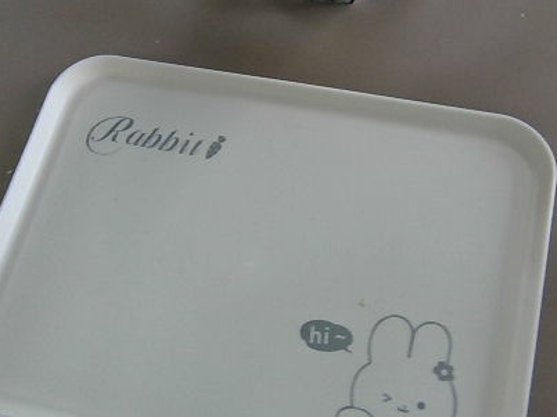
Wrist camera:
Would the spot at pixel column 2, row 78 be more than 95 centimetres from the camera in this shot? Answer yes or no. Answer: no
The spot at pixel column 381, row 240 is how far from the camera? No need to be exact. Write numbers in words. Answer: thirty-six centimetres
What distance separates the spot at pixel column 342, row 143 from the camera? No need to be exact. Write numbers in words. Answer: thirty-eight centimetres
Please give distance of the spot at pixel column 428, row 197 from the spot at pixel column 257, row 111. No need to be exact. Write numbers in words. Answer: twelve centimetres
